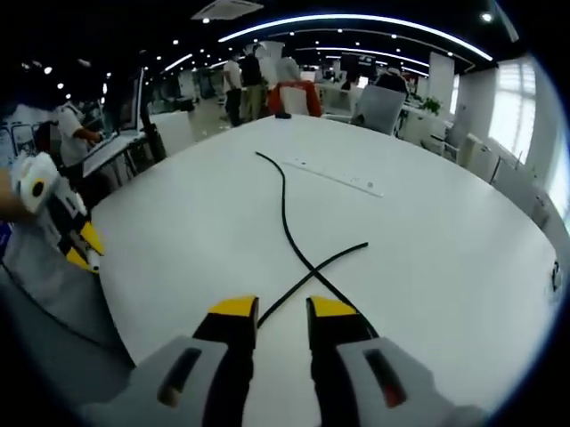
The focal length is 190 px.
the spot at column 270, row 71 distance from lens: 3.9 metres
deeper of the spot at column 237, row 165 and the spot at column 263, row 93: the spot at column 263, row 93
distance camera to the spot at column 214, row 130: 3.7 metres
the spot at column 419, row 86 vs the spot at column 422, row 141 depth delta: 1.1 metres
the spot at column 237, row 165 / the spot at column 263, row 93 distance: 3.7 metres
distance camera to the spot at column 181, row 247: 0.3 metres
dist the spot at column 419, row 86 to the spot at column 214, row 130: 5.4 metres
